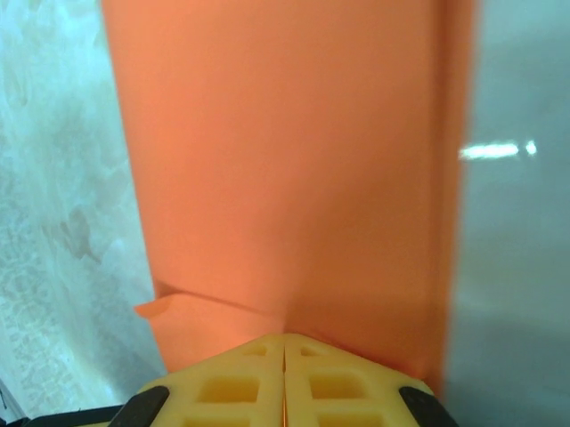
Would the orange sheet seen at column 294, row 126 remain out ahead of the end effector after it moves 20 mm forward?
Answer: No.
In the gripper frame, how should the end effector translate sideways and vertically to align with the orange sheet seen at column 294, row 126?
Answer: 1 mm to the right, then 57 mm up.
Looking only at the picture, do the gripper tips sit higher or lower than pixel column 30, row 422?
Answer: Higher.
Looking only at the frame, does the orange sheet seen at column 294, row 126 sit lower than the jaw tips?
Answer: No.
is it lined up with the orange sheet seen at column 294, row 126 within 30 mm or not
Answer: No.
